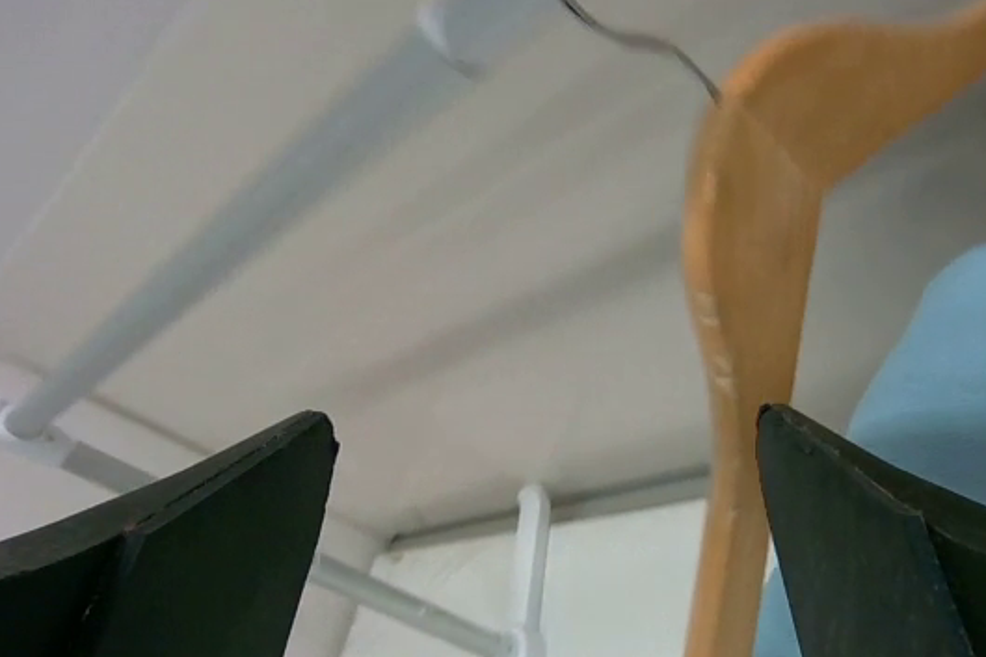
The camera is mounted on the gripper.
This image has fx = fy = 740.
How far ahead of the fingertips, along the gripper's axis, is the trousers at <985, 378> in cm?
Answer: 5.7
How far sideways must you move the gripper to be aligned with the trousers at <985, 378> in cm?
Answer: 13.9 to the right
